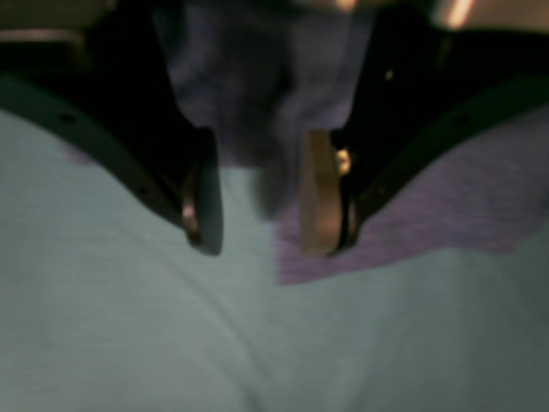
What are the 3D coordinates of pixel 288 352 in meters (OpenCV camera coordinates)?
(0.007, 0.077, 0.162)

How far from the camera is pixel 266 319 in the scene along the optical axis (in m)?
0.16

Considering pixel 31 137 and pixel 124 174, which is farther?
pixel 31 137

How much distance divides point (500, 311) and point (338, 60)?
187 mm

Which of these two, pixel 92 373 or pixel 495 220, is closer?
pixel 92 373

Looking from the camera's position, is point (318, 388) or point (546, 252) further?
point (546, 252)

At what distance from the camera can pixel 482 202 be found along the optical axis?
18.9 cm

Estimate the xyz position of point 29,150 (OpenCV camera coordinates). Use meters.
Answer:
(-0.096, -0.022, 0.119)

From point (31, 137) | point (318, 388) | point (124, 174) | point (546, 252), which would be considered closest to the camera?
point (124, 174)

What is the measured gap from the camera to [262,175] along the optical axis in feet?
0.48

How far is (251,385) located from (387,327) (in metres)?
0.08

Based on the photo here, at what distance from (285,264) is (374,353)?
0.256ft

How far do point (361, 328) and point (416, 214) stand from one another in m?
0.07

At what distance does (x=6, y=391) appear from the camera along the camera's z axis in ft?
0.41

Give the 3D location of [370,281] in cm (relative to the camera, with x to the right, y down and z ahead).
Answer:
(5.4, 4.2, 17.2)

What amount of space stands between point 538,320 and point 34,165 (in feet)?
1.01

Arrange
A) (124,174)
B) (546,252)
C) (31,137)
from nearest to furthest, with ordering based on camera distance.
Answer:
(124,174) < (31,137) < (546,252)

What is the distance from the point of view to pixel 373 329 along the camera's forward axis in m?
0.18

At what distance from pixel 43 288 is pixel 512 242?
0.26m

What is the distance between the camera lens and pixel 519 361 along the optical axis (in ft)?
0.71

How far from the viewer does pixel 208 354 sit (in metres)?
0.15

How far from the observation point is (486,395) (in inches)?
8.27

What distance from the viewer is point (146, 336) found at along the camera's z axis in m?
0.14
